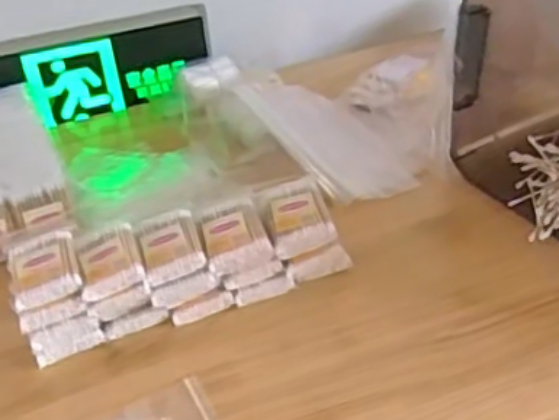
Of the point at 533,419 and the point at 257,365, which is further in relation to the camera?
the point at 257,365

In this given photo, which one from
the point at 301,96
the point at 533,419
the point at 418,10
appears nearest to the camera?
the point at 533,419

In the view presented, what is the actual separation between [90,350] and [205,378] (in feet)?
0.361

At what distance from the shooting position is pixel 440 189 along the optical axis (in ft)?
2.785

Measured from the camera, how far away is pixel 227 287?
75.2 centimetres

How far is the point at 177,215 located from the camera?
2.553ft

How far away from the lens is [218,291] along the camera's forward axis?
0.753 meters

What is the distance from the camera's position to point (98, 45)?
100.0cm

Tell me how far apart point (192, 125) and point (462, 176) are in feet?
1.043

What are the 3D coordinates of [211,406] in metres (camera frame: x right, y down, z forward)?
(-0.056, 0.163, 0.686)

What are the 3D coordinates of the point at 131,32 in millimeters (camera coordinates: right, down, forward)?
(-176, -211, 1005)

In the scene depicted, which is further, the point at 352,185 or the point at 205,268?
the point at 352,185

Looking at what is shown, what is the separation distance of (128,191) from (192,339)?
8.51 inches

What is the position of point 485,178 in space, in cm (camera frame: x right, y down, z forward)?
(22.1, -3.4, 86.7)

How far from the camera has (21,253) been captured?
0.764 metres

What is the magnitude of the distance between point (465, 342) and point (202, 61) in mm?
511

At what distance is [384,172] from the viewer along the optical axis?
88.2 cm

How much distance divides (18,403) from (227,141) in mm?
361

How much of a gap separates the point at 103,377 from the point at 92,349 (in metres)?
0.035

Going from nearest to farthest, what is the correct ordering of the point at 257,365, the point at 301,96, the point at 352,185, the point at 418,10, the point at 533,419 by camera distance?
the point at 533,419 < the point at 257,365 < the point at 352,185 < the point at 301,96 < the point at 418,10

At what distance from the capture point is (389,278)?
0.779 meters

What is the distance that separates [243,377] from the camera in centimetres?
70.8

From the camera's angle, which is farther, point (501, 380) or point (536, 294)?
point (536, 294)
